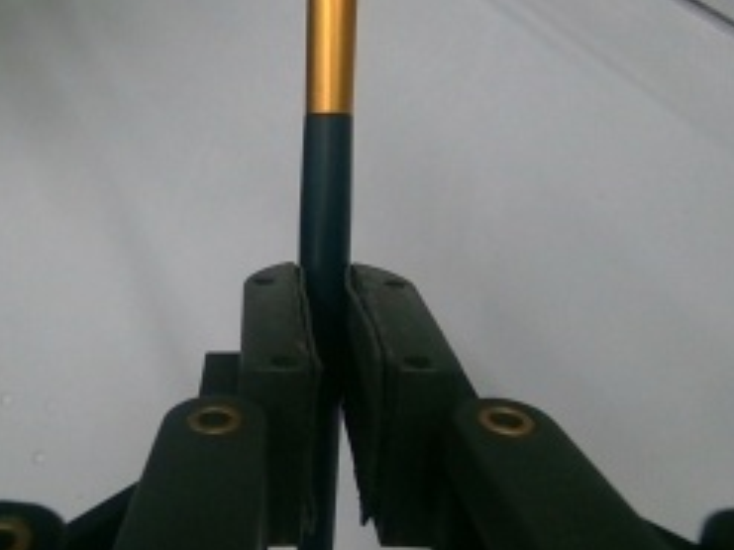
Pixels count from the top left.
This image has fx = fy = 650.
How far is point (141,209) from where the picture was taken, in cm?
20.5 cm.
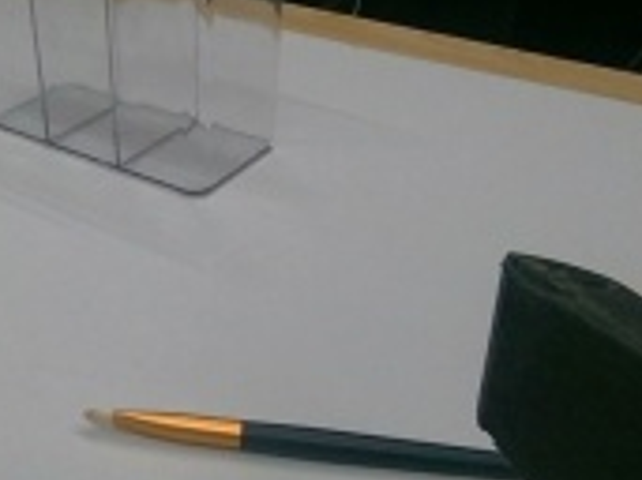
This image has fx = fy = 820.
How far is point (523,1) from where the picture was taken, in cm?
171.0 cm.
